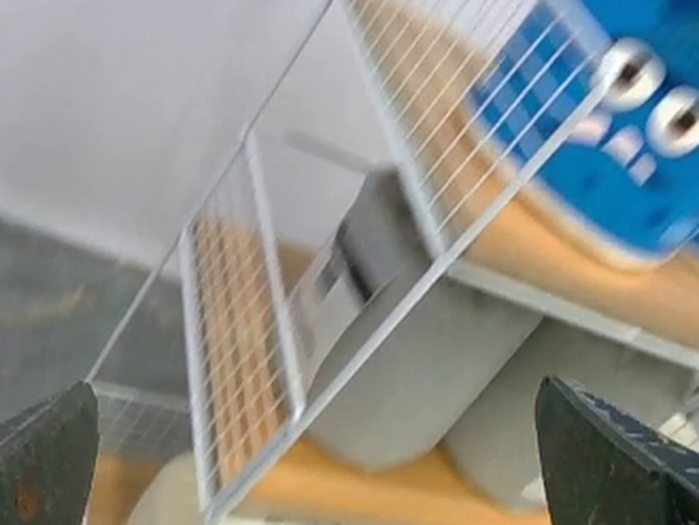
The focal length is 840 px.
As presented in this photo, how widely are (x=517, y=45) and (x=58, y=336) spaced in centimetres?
50.3

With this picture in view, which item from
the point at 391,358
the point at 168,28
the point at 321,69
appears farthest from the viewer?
the point at 321,69

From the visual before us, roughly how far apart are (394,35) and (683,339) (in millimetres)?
179

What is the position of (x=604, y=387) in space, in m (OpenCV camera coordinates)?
(0.121, 0.060, 0.398)

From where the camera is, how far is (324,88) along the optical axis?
738 mm

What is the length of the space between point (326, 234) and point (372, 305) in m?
0.495

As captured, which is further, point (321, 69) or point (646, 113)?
point (321, 69)

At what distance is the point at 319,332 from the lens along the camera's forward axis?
0.390 metres

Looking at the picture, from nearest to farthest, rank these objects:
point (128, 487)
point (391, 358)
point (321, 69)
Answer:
point (391, 358) → point (128, 487) → point (321, 69)

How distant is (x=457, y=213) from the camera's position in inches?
10.99

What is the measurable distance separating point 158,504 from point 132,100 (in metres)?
0.373

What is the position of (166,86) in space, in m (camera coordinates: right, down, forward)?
(-0.157, -0.150, 0.712)

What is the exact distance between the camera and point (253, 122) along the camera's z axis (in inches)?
17.70

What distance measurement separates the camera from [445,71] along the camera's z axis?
378 millimetres

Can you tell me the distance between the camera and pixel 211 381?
406 millimetres

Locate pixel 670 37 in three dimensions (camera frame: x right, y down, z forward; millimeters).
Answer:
(106, -74, 280)

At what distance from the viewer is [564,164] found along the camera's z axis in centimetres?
30.4

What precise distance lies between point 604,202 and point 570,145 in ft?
0.080

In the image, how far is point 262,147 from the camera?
2.528ft

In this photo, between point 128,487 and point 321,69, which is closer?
point 128,487

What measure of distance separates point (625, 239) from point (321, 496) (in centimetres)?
18.1

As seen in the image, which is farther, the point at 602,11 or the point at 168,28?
the point at 168,28

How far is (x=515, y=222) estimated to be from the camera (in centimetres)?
29.5
